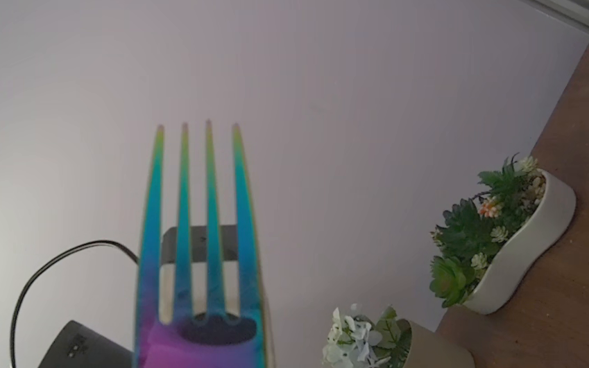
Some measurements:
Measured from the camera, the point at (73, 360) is 21.7 centimetres away.
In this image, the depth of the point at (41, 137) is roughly 64.4 centimetres.
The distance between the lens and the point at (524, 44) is 72.8 centimetres.
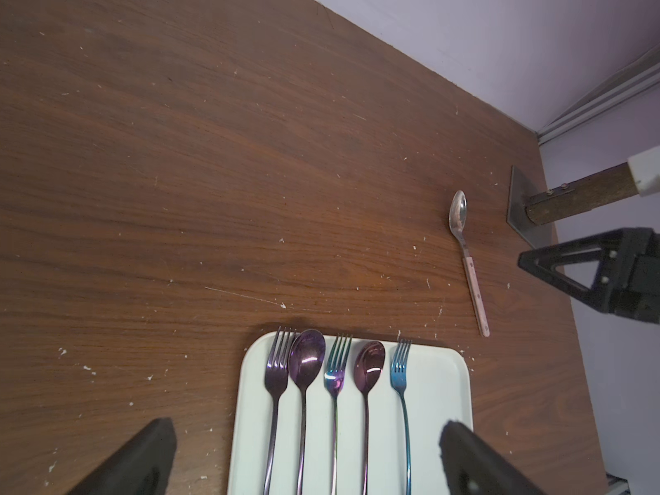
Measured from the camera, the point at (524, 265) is 32.2 centimetres away.
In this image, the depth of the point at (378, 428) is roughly 31.9 centimetres.
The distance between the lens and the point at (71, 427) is 18.1 centimetres.
